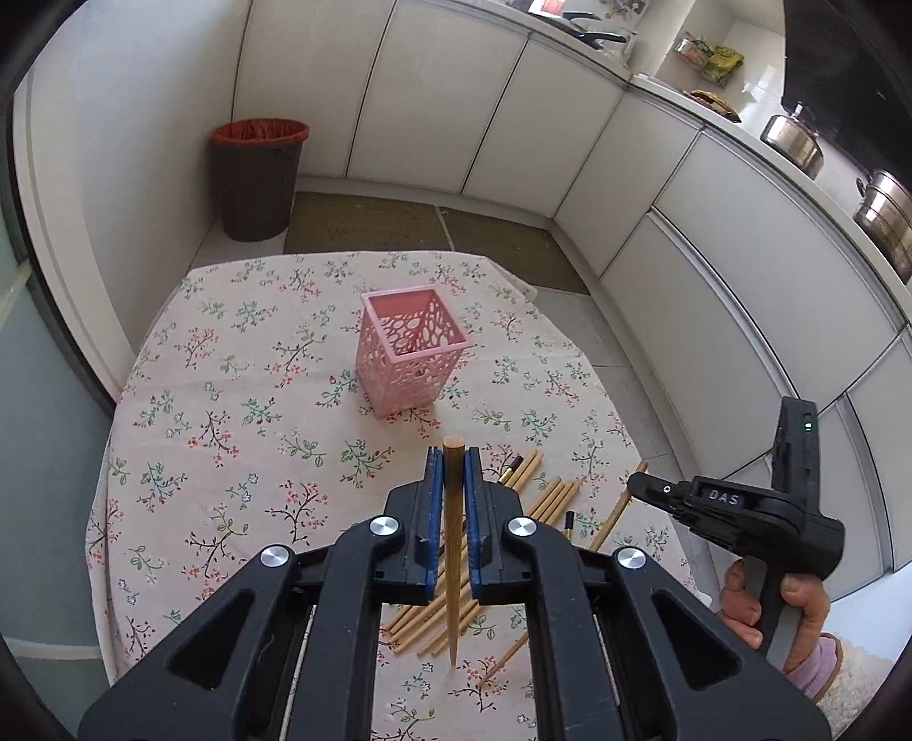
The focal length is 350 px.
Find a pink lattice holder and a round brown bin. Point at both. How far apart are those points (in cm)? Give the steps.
Pink lattice holder: at (413, 341), depth ≈ 35.5 cm
Round brown bin: at (255, 153), depth ≈ 57.8 cm
Offset across the image ≈ 61.5 cm
Depth offset = 57.8 - 35.5 = 22.3 cm
Straight-line distance = √(offset across the image² + depth offset²) = √(61.5² + 22.3²) = 65.4 cm
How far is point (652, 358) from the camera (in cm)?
88.2
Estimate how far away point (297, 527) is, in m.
0.248
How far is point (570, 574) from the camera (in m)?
0.061
